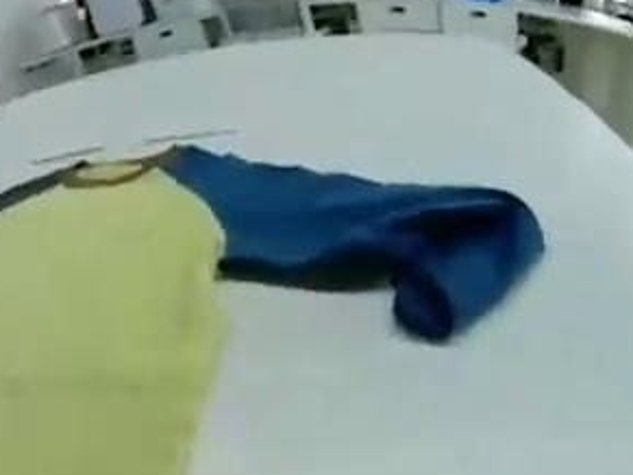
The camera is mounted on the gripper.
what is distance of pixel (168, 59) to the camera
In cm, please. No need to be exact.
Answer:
98 centimetres
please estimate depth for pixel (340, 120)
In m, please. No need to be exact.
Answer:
0.49 metres
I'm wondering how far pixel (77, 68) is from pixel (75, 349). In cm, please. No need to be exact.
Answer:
304 centimetres
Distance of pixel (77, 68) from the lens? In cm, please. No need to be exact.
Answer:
264 centimetres
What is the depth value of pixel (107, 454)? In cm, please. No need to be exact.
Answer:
17 centimetres
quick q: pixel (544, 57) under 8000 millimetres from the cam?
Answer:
yep
